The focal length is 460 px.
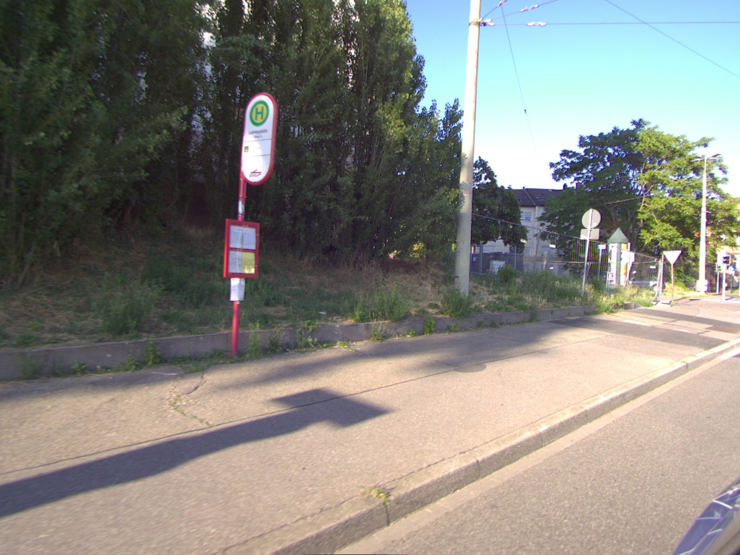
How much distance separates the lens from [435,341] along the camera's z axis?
8.03m

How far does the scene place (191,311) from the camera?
7.15 m

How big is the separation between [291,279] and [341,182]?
2257mm

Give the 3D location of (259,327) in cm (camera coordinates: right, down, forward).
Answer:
(-158, 69, 656)

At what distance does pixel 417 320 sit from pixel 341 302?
1508 millimetres

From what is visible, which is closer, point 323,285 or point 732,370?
point 732,370

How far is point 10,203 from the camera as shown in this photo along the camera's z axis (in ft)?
22.2

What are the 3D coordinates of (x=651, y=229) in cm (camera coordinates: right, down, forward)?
(3011, -494, 4987)

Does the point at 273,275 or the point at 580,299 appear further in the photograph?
the point at 580,299

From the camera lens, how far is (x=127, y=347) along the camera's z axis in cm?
542

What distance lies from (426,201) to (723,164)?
53.6 metres

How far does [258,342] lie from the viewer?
628 cm

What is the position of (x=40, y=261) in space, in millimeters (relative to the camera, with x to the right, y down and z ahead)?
(-4874, -229, 6659)

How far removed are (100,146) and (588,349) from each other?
8369 mm

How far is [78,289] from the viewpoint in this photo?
22.2 feet

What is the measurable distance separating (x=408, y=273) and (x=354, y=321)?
15.2 feet

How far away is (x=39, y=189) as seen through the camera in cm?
621

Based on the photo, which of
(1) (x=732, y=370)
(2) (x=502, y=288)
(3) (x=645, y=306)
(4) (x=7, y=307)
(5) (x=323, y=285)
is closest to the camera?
(4) (x=7, y=307)

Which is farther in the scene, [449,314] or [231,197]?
[231,197]

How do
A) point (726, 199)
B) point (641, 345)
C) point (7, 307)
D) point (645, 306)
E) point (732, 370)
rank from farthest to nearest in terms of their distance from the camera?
point (726, 199), point (645, 306), point (641, 345), point (732, 370), point (7, 307)

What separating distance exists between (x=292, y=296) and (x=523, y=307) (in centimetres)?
595

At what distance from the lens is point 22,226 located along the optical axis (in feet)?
20.0

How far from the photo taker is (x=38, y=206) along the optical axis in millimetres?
6008
